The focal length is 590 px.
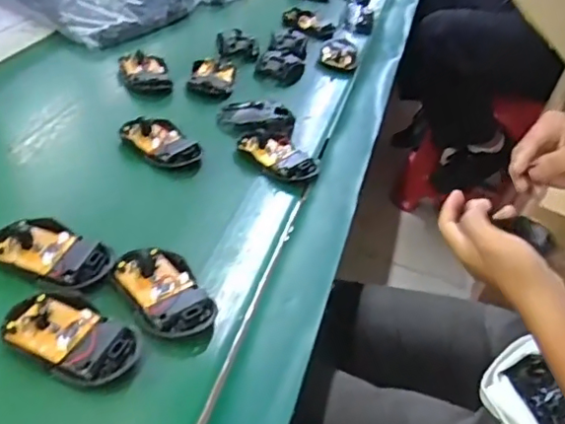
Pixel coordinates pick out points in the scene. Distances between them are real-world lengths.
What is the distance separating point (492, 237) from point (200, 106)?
383mm

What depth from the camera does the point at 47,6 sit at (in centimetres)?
79.6

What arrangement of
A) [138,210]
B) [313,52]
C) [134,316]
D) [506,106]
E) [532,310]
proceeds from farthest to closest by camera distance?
[506,106] > [313,52] > [138,210] > [532,310] > [134,316]

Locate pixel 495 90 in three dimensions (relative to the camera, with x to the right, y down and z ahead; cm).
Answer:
(61.8, -35.3, 171.6)

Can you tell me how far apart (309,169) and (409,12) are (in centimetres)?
62.9

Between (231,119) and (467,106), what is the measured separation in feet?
4.237

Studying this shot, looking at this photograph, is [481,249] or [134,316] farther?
[481,249]

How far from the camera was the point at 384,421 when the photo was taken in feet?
1.834

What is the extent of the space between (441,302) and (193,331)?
0.411m

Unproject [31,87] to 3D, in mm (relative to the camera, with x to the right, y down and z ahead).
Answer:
(-300, -149, 694)

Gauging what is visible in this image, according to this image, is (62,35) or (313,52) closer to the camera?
(62,35)

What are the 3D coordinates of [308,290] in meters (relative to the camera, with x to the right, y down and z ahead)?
(0.021, 0.065, 0.486)

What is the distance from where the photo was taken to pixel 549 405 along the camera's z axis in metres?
0.603

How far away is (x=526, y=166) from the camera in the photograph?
1.892ft

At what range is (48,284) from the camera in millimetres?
437

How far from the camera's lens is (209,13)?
0.995 meters

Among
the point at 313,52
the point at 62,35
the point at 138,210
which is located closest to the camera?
the point at 138,210

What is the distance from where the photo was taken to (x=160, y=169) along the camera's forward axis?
23.94 inches

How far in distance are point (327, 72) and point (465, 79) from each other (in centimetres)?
105.0

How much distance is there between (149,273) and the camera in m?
0.461

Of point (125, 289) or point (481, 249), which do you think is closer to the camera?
point (125, 289)

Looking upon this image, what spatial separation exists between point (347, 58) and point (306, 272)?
1.568 ft

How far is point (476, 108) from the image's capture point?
5.821 ft
